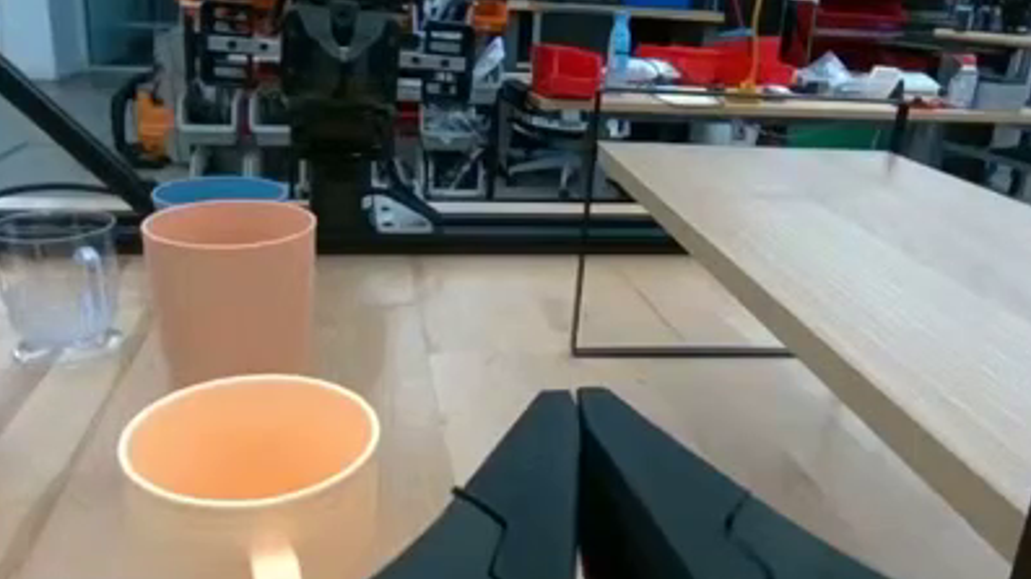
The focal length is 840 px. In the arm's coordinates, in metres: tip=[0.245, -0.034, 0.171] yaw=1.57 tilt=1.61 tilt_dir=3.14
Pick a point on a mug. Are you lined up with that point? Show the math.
Mug: pixel (245, 455)
Going straight down, the gripper lands: below the picture
Error right in the picture ≈ -0.098 m
Error up in the picture ≈ 0.186 m
Picture right, in the arm's axes = (cos(yaw), sin(yaw)) = (cos(1.57), sin(1.57)) = (0.001, 1.000)
Picture up, in the arm's axes = (-sin(yaw), cos(yaw)) = (-1.000, 0.001)
Move = error right · picture right + error up · picture up = -0.098 · (0.001, 1.000) + 0.186 · (-1.000, 0.001) = (-0.186, -0.098) m
Goal = tip + move = (0.245, -0.034) + (-0.186, -0.098) = (0.059, -0.132) m
Distance to move = √((-0.186)² + (-0.098)²) = 0.210 m
Lined up (within 0.02 m)? 0.210 ≥ 0.02, so no
